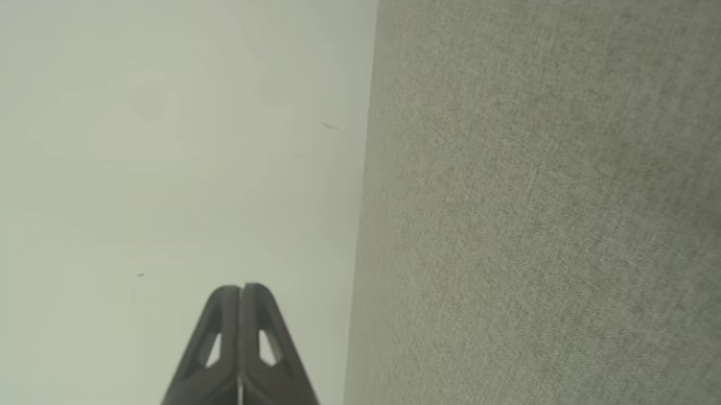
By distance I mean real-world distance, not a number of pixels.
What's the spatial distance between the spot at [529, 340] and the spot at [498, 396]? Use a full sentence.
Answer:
The spot at [529, 340] and the spot at [498, 396] are 0.035m apart.
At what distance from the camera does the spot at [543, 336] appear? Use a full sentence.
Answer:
In this image, the depth of the spot at [543, 336] is roughly 0.206m.
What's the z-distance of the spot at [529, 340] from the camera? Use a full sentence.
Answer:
The distance from the camera to the spot at [529, 340] comes out to 0.213m.
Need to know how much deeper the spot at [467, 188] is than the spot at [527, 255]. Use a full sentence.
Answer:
The range offset of the spot at [467, 188] beyond the spot at [527, 255] is 0.052m.
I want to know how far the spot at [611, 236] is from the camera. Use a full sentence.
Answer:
The spot at [611, 236] lies at roughly 0.179m from the camera.
